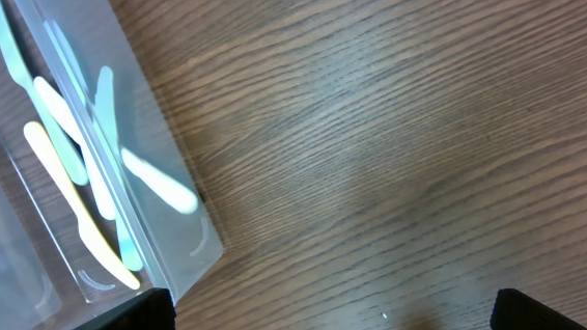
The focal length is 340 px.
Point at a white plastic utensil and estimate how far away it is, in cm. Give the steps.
Location: (36, 137)
Endpoints: (25, 124), (124, 283)
Span in the image = sqrt((124 - 25)^2 + (283 - 124)^2) = 187 px
Actual span: about 16.7 cm
Depth = focal length * actual span / span in the image = 340 * 16.7 / 187 = 30.4 cm
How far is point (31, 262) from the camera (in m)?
0.333
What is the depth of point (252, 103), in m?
0.272
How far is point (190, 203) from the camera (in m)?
0.282
